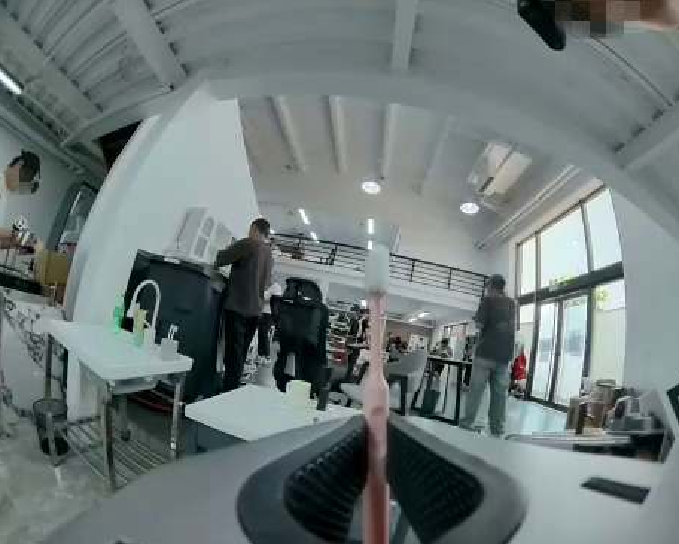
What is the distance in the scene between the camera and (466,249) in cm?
638.7

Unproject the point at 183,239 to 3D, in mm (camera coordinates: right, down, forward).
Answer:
(-1937, -451, 2619)

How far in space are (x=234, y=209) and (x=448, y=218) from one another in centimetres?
598.2

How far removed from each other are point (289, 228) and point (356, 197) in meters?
2.760

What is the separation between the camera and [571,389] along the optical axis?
245.5 cm

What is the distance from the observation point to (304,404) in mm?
781

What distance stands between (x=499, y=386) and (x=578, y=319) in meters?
3.367

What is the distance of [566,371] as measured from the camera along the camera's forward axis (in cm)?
273.2

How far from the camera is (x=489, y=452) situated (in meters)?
0.047

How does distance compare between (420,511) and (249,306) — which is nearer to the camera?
(420,511)

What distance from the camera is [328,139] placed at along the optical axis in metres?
6.444

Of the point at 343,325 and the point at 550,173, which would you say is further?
the point at 343,325

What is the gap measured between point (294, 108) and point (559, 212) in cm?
712.2

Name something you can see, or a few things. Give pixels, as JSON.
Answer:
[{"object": "pink toothbrush", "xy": [374, 434]}]

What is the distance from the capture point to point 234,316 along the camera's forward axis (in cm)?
164.1

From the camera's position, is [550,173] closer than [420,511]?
No

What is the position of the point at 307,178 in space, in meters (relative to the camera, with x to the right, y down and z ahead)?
(-1.113, -3.167, 7.537)

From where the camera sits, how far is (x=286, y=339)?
1.523m
